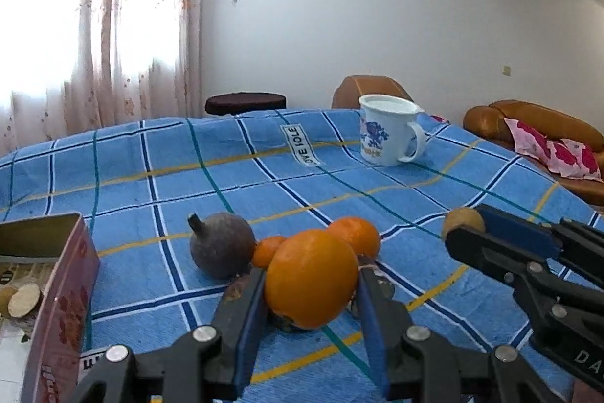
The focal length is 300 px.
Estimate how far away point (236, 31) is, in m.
2.188
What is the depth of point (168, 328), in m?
0.167
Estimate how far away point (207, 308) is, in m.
0.188
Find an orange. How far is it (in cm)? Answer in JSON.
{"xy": [313, 269], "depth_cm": 10.3}
